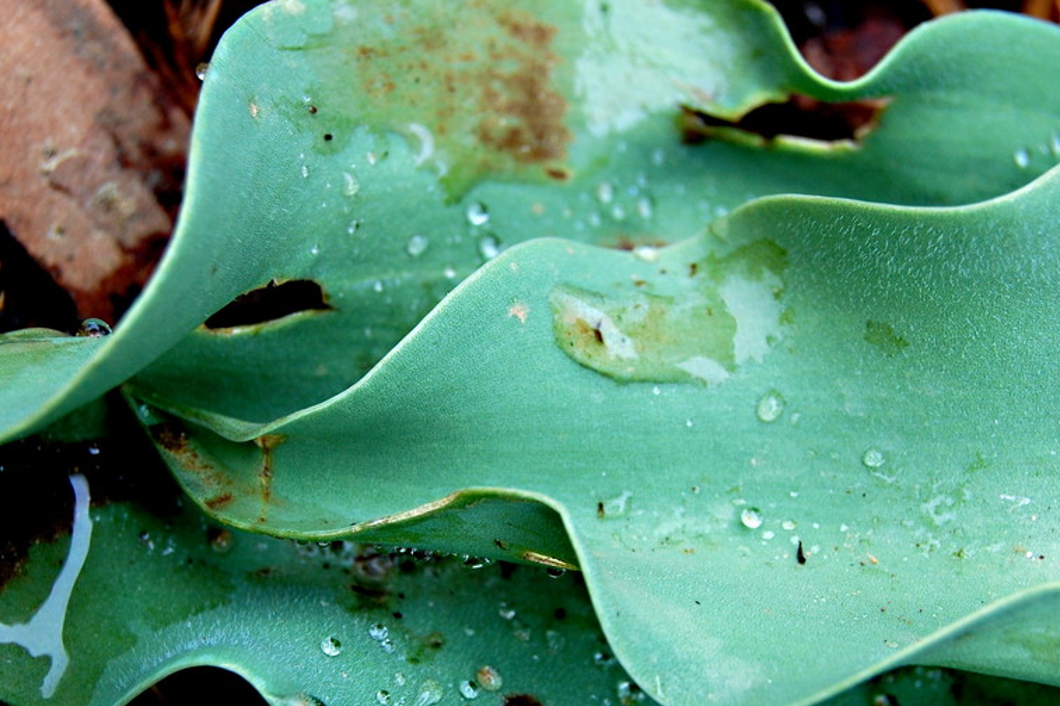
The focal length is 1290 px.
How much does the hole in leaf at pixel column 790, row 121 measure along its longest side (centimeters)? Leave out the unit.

2.3

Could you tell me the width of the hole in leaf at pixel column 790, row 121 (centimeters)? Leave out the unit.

0.4

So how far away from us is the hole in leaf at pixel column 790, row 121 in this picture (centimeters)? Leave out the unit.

15.0

